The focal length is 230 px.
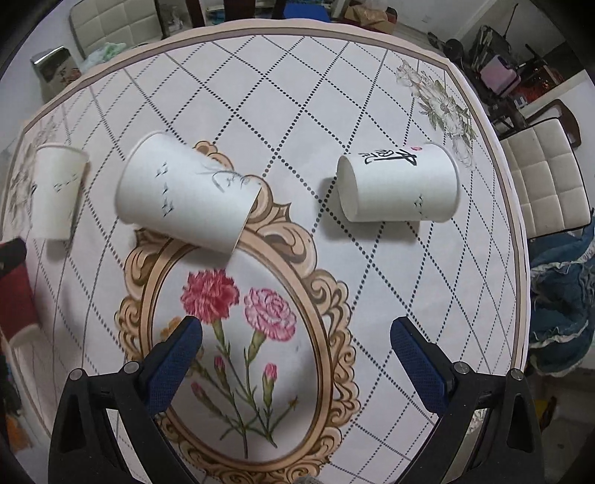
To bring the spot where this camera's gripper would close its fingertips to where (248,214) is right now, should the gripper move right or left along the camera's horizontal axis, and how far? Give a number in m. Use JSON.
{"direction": "left", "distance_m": 0.030}

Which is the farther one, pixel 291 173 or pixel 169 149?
pixel 291 173

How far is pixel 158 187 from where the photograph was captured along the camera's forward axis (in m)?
0.11

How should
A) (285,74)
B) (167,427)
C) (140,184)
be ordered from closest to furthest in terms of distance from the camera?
(140,184), (167,427), (285,74)

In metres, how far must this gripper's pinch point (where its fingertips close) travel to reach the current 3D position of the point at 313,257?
0.07

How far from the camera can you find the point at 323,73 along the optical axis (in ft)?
0.69

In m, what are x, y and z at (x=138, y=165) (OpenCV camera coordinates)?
(-0.096, -0.053, 0.107)

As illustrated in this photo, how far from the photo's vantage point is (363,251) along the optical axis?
195 mm

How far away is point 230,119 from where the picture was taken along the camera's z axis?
18.7 centimetres

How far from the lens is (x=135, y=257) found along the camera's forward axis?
0.17 metres

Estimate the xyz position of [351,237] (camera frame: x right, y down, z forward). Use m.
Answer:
(0.048, -0.013, 0.194)

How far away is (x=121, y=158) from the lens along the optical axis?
0.550 ft

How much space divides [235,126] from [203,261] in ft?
0.42

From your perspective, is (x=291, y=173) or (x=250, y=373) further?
(x=291, y=173)

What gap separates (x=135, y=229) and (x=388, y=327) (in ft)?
0.81

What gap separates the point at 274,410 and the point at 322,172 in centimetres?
21.9

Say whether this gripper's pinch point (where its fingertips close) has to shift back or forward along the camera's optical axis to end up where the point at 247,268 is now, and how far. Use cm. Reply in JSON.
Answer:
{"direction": "forward", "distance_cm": 5.0}

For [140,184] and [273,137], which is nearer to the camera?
[140,184]

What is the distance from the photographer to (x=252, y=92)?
19.3 cm

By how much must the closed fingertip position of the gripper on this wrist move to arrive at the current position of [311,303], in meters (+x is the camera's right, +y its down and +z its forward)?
(0.011, 0.005, 0.054)

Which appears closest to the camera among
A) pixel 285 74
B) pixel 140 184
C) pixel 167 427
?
pixel 140 184

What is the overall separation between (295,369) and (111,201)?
0.23 metres

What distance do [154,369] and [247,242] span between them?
0.13 metres

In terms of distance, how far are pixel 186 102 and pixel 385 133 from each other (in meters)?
0.22

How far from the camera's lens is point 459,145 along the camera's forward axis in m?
0.23

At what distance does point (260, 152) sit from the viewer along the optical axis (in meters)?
0.19

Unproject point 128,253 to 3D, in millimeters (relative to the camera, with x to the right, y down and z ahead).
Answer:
(-150, 1, 164)
